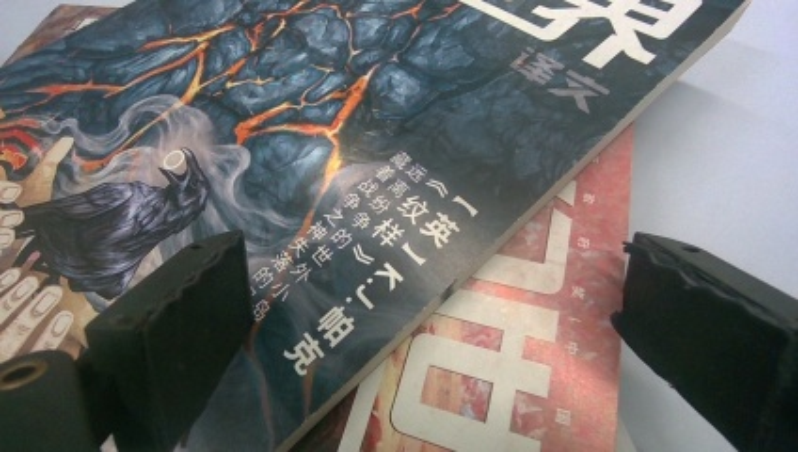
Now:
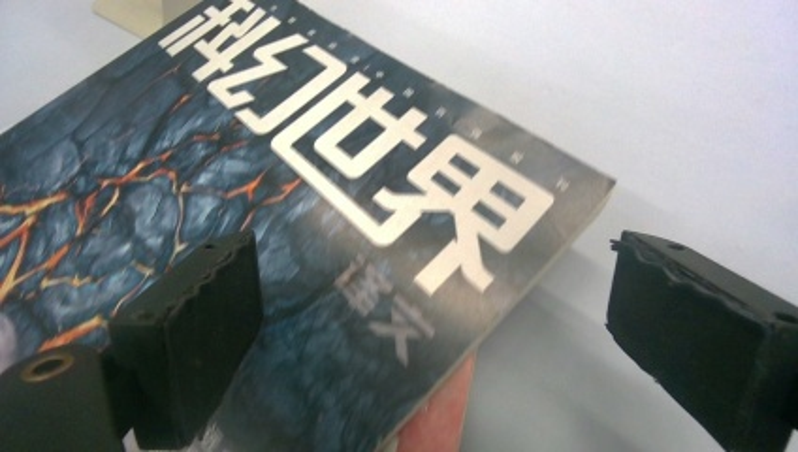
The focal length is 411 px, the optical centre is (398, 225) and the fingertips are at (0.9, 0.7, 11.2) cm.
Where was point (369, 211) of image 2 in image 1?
[531, 20]
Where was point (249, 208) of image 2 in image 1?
[416, 23]
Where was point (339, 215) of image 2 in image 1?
[503, 24]
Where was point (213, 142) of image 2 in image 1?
out of view
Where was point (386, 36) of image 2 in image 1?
out of view
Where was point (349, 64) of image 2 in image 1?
out of view
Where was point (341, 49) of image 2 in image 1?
out of view
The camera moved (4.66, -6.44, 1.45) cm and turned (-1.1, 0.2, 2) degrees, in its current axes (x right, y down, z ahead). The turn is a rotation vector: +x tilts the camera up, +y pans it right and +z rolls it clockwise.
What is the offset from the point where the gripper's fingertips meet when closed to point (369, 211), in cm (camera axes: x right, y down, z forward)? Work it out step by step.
Match in image 1: (531, 20)
Lens distortion: small
With the camera's turn undone = (531, 20) rotated by (1.1, -0.2, -2) degrees = (523, 6)
Parallax in y = 6 - 211 = -205 px
Pixels from centre = 6 - 225 = -219 px
Depth = (focal length * move down - pixels from centre * move ahead) / parallax = (411 * (-6.44) - (-219) * 1.45) / (-205) = (-2646.84 - (-317.55)) / (-205) = -2329.29 / (-205) = 11.4 cm
Right of the camera = (x - centre x) * depth / focal length = (369 - 398) * 11.4 / 411 = -0.8 cm
Down from the camera = (y - centre y) * depth / focal length = (211 - 225) * 11.4 / 411 = -0.4 cm
From the fingertips = (right, down, depth) - fingertips = (-0.8, -0.4, 11.4) - (0.9, 0.7, 11.2) = (-1.7, -1.1, 0.2) cm
Between the fingers? yes
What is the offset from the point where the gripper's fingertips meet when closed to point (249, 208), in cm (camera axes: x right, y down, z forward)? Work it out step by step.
Match in image 1: (416, 23)
Lens distortion: small
With the camera's turn undone = (416, 23) rotated by (1.1, -0.2, -2) degrees = (407, 13)
Parallax in y = 13 - 208 = -195 px
Pixels from centre = 13 - 225 = -212 px
Depth = (focal length * move down - pixels from centre * move ahead) / parallax = (411 * (-6.44) - (-212) * 1.45) / (-195) = (-2646.84 - (-307.4)) / (-195) = -2339.44 / (-195) = 12.0 cm
Right of the camera = (x - centre x) * depth / focal length = (249 - 398) * 12.0 / 411 = -4.4 cm
Down from the camera = (y - centre y) * depth / focal length = (208 - 225) * 12.0 / 411 = -0.5 cm
From the fingertips = (right, down, depth) - fingertips = (-4.4, -0.5, 12.0) - (0.9, 0.7, 11.2) = (-5.3, -1.2, 0.8) cm
Between the fingers? no
